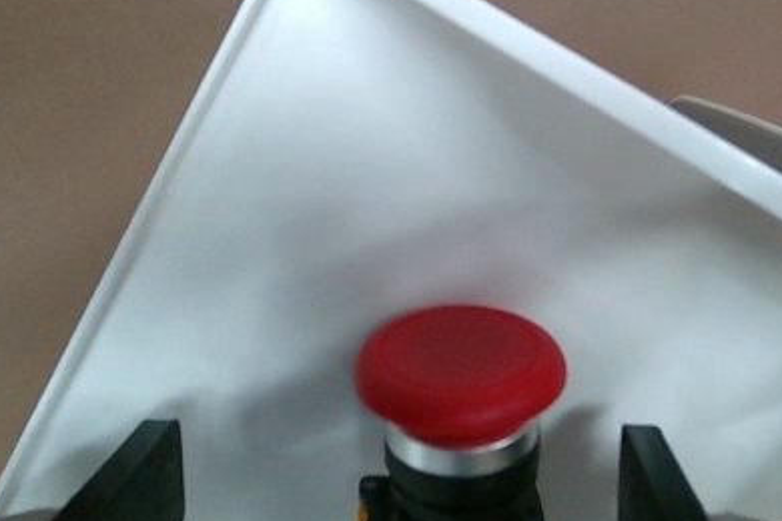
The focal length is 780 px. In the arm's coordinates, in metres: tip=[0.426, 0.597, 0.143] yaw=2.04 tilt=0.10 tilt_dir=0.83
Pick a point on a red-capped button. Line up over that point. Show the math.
Red-capped button: at (460, 375)
Spot straight below the gripper: (409, 447)
Offset right in the picture ≈ 0.010 m
Offset up in the picture ≈ 0.025 m
Picture right, in the arm's axes = (cos(yaw), sin(yaw)) = (cos(2.04), sin(2.04)) = (-0.452, 0.892)
Picture up, in the arm's axes = (-sin(yaw), cos(yaw)) = (-0.892, -0.452)
Move = offset right * picture right + offset up * picture up = 0.010 * (-0.452, 0.892) + 0.025 * (-0.892, -0.452) = (-0.027, -0.002) m
New position = tip + move = (0.426, 0.597) + (-0.027, -0.002) = (0.399, 0.595) m
Length of the move = sqrt((-0.027)^2 + (-0.002)^2) = 0.027 m
Lined up before the move (within 0.02 m)? 0.027 >= 0.02, so no
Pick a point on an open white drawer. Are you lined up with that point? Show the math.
Open white drawer: at (217, 141)
Spot straight below the gripper: (409, 447)
Offset right in the picture ≈ -0.035 m
Offset up in the picture ≈ 0.067 m
Picture right, in the arm's axes = (cos(yaw), sin(yaw)) = (cos(2.04), sin(2.04)) = (-0.452, 0.892)
Picture up, in the arm's axes = (-sin(yaw), cos(yaw)) = (-0.892, -0.452)
Move = offset right * picture right + offset up * picture up = -0.035 * (-0.452, 0.892) + 0.067 * (-0.892, -0.452) = (-0.044, -0.062) m
New position = tip + move = (0.426, 0.597) + (-0.044, -0.062) = (0.382, 0.535) m
Length of the move = sqrt((-0.044)^2 + (-0.062)^2) = 0.076 m
Lined up (within 0.02 m)? 0.076 >= 0.02, so no
